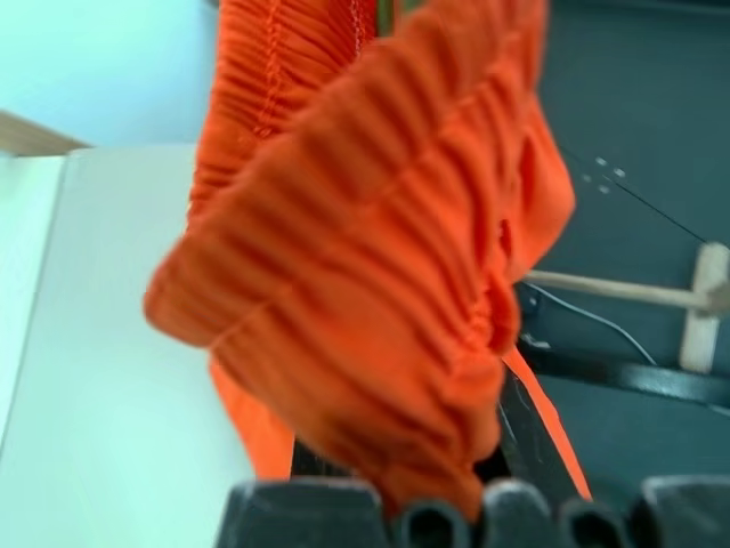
Give me the direct distance from the surface at 301,482 to the surface at 418,45. Answer in a sentence.
The surface at 418,45 lies at a distance from the surface at 301,482 of about 6.5 cm.
Find the real distance, not the image one, between the surface at 359,464 and the surface at 517,19. Reply in plain English.
Straight-line distance, the surface at 359,464 to the surface at 517,19: 8.0 cm.
Tell me if the surface at 359,464 is beyond 9 cm from the camera. Write 1 for yes and 0 for no.
0
Estimate how far from the lens the surface at 357,391 is. Answer in a sentence.
The surface at 357,391 sits 7.0 cm from the camera.
whats closer to the camera the surface at 301,482 or the surface at 335,448
Answer in a sentence.
For the surface at 301,482 versus the surface at 335,448, closer to the camera is the surface at 301,482.
Give the depth of the surface at 423,227 relative to the camera. Answer in a sentence.
Relative to the camera, the surface at 423,227 sits at a depth of 7.6 cm.
please estimate depth for the surface at 418,45
Answer in a sentence.
The estimated depth of the surface at 418,45 from the camera is 7.2 cm.
At what distance from the camera does the surface at 517,19 appear? Answer in a sentence.
The z-distance from the camera to the surface at 517,19 is 7.9 cm.
